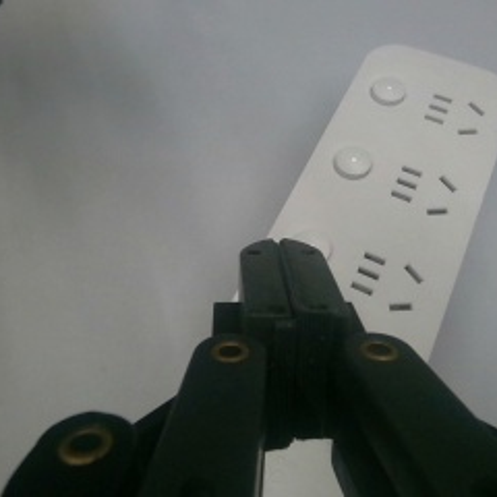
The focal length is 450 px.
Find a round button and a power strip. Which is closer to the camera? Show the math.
Round button: at (386, 90), depth ≈ 19.7 cm
Power strip: at (384, 201), depth ≈ 17.4 cm
Compare the depths: 17.4 < 19.7
Closer to the camera: power strip
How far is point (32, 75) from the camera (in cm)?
25.7
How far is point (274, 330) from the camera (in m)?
0.072
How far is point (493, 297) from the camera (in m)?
0.188
